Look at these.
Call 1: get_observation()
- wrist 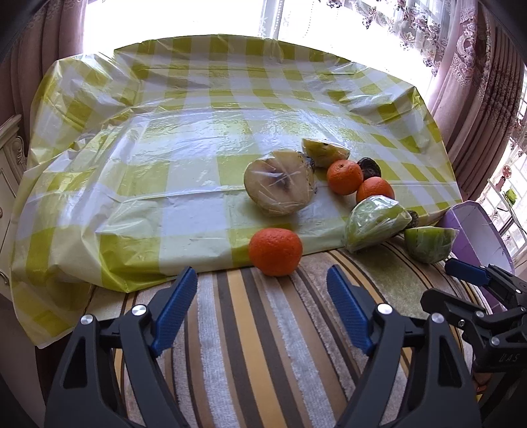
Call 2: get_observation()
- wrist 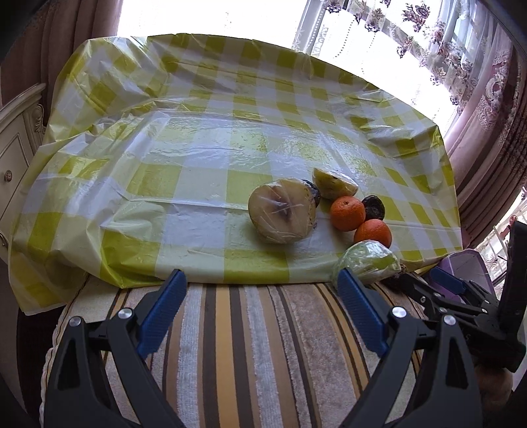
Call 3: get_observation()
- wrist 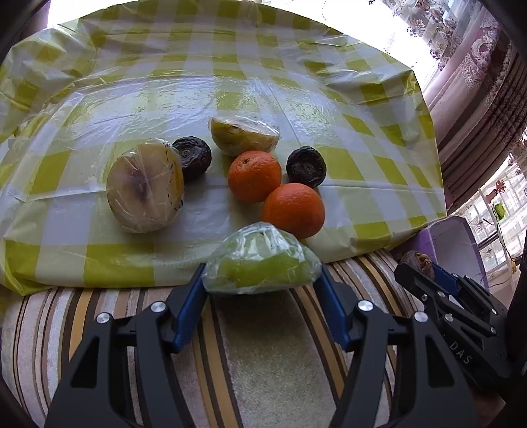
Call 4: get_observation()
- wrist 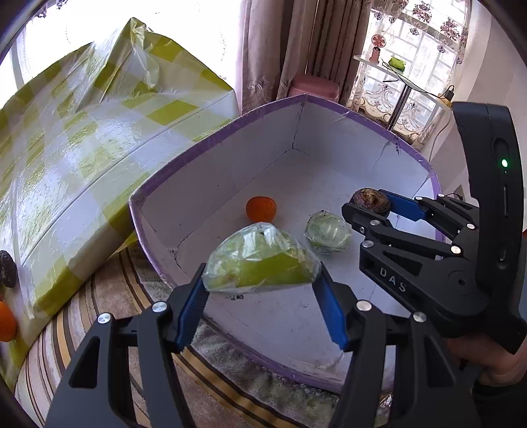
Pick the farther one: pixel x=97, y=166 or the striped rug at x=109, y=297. pixel x=97, y=166
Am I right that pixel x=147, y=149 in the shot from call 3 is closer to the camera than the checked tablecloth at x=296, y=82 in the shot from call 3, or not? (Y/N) Y
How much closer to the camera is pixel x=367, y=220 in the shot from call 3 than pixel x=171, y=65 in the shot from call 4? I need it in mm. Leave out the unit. 35
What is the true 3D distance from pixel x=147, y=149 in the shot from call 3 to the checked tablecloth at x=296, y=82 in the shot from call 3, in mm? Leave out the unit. 361
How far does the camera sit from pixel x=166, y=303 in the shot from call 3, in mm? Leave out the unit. 78
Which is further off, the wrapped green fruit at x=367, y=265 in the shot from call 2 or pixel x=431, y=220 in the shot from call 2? pixel x=431, y=220 in the shot from call 2
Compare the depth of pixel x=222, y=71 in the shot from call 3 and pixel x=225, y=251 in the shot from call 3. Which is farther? pixel x=222, y=71 in the shot from call 3
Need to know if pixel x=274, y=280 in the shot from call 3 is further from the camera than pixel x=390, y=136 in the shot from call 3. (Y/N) N
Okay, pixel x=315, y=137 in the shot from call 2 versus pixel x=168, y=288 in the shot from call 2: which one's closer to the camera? pixel x=168, y=288 in the shot from call 2
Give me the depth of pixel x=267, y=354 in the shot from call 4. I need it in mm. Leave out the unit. 92
